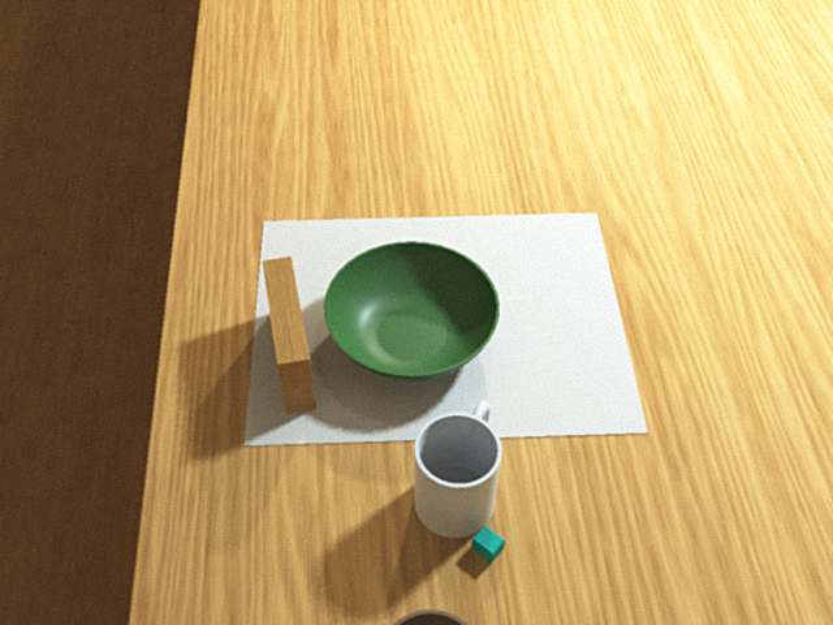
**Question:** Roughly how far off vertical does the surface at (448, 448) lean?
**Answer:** approx. 0°

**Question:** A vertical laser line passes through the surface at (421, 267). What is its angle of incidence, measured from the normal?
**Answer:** approx. 52°

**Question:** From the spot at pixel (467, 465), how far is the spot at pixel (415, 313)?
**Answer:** approx. 192 mm

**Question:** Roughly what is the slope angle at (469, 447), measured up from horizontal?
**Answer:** approx. 90°

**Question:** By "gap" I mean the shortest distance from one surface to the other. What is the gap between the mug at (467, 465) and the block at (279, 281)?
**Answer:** approx. 128 mm

